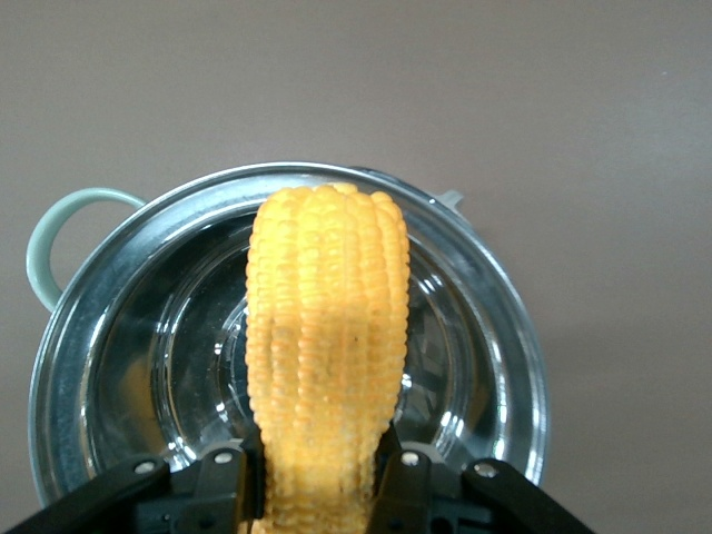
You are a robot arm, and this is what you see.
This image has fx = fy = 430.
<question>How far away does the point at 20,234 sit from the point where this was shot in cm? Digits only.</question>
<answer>33.3</answer>
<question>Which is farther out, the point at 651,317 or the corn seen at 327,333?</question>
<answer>point at 651,317</answer>
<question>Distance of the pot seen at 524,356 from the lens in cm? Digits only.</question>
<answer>19.4</answer>
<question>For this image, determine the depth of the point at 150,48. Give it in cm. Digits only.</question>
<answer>33.5</answer>
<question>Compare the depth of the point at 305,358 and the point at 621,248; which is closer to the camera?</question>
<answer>point at 305,358</answer>
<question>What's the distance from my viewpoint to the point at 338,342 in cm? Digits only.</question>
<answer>11.9</answer>
